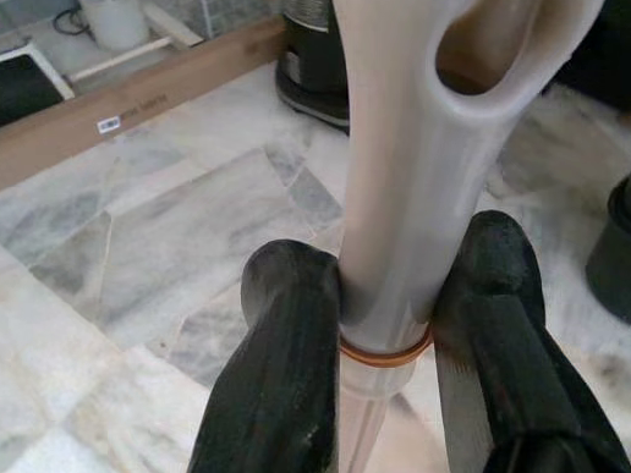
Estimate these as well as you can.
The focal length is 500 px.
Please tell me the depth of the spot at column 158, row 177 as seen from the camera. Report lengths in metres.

1.165

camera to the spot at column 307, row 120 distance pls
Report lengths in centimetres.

127.9

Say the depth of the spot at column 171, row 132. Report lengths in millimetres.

1260

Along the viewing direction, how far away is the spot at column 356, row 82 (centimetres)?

6.5

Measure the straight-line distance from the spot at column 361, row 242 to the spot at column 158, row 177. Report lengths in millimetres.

1147

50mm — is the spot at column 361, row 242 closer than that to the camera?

no

